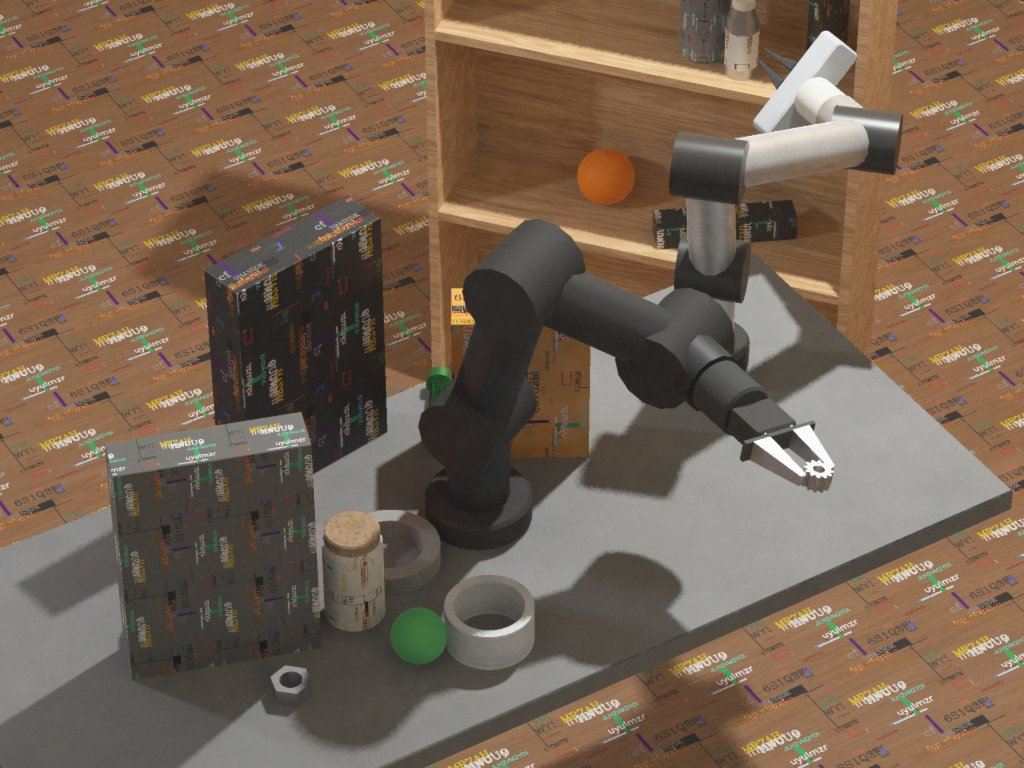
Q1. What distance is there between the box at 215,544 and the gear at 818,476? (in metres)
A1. approx 0.62 meters

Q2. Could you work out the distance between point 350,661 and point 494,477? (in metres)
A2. The distance is about 0.26 meters.

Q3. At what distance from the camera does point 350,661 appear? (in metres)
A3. Roughly 3.84 meters from the viewpoint.

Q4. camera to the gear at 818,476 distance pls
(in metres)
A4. Its depth is about 3.68 meters.

